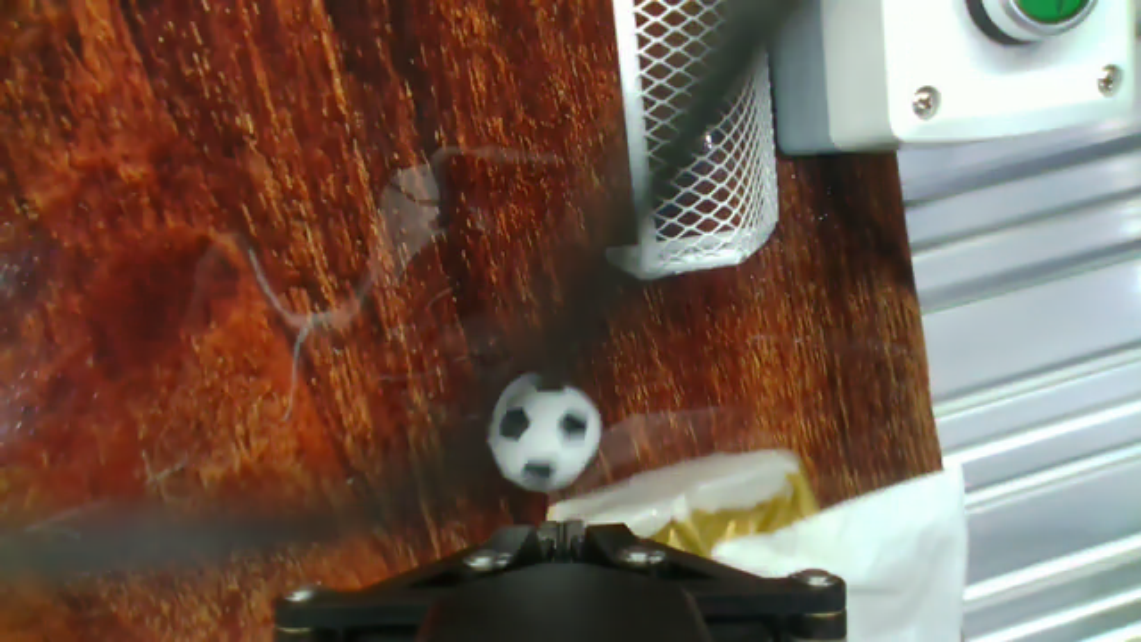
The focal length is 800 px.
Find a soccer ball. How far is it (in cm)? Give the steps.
Location: (544, 437)
Edge pixels: (493, 418), (594, 454)
Size in pixels = √((594 - 493)² + (454 - 418)²) = 107 px
Actual size ≈ 3.7 cm
Depth = focal length · actual size / size in pixels = 800 · 3.7 / 107 = 27.7 cm
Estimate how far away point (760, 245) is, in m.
0.271
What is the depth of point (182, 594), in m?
0.267
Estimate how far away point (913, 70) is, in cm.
20.2
